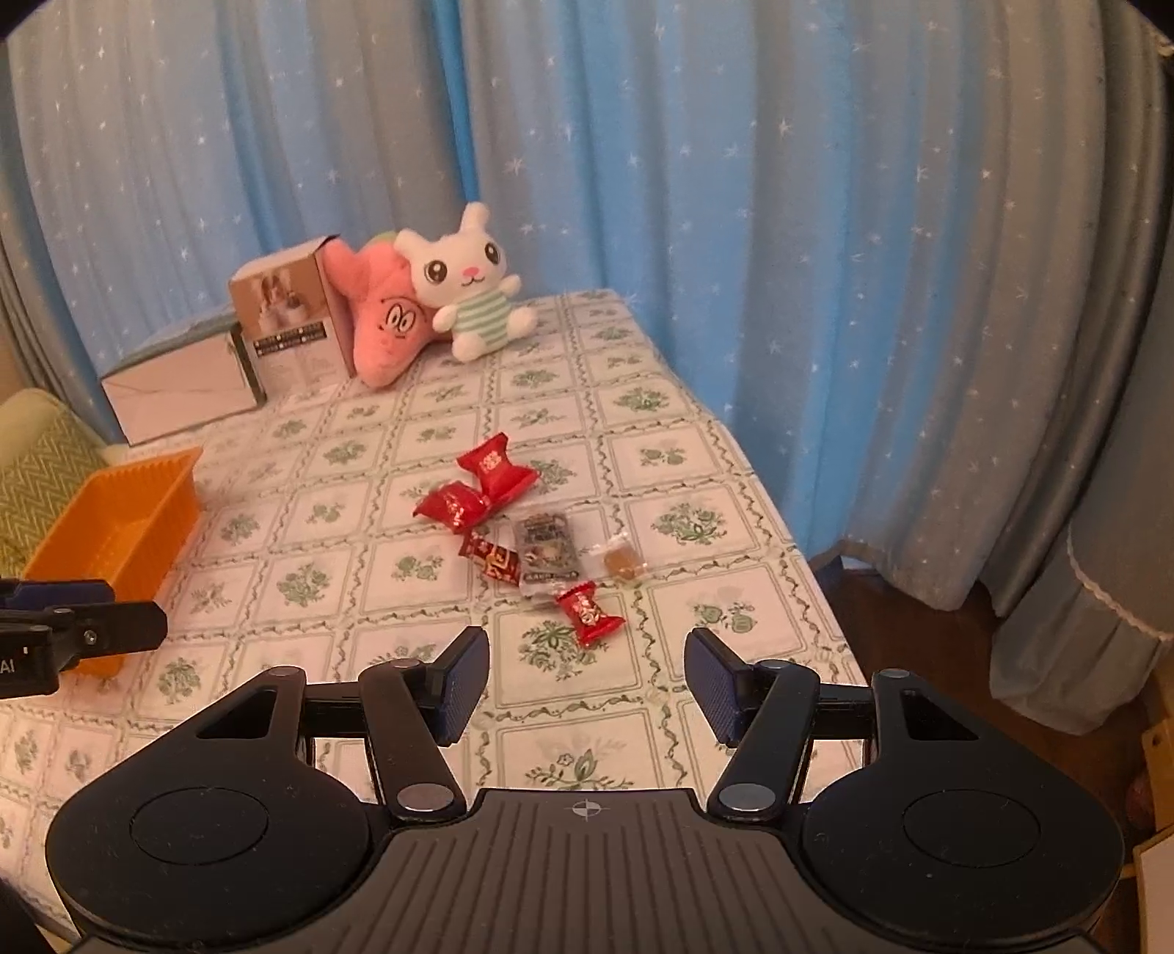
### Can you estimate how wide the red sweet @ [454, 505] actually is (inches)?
Approximately 1.4 in

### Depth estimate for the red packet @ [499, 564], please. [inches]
Approximately 14.4 in

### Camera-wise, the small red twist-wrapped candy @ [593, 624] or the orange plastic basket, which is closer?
The small red twist-wrapped candy

